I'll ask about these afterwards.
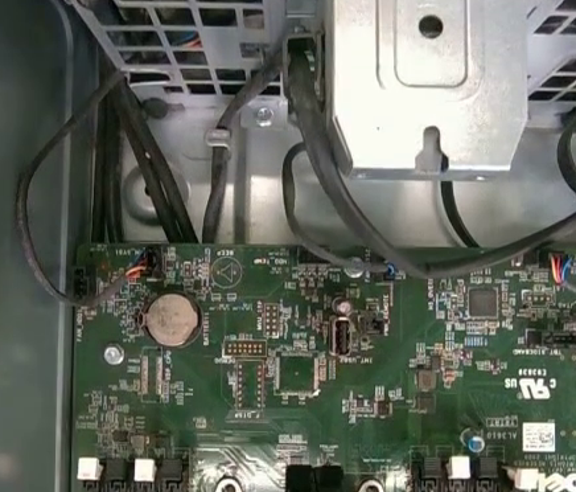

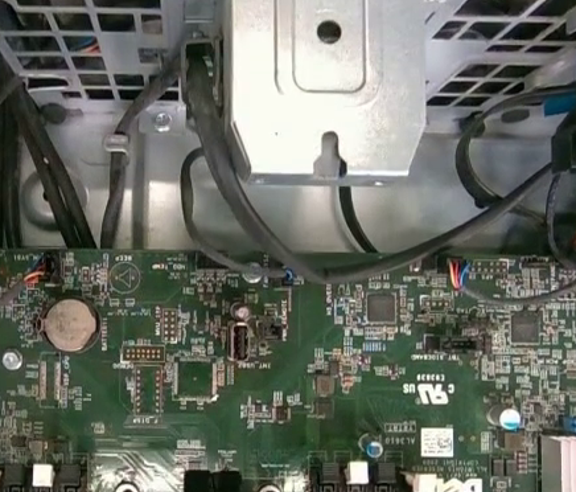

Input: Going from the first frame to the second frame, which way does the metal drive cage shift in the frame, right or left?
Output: Left.
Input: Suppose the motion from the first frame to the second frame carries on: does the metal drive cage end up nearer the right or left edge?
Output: Left.
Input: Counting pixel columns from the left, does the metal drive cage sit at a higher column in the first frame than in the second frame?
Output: Yes.
